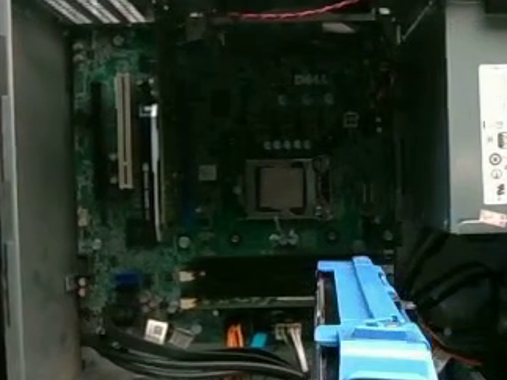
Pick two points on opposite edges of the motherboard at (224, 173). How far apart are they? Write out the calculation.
Physical size ~ 24.3 cm
Edges: (76, 177), (394, 169)
Size in the image = sqrt((394 - 76)**2 + (177 - 169)**2) = 318 px
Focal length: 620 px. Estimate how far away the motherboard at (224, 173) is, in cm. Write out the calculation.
Distance from the camera = focal length * physical size / size in the image = 620 * 24.3 / 318 = 47.4 cm
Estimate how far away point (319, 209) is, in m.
0.478
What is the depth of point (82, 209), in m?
0.466
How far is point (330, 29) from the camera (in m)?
0.391
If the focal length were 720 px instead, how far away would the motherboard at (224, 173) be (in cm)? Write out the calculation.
Distance from the camera = focal length * physical size / size in the image = 720 * 24.3 / 318 = 55.0 cm
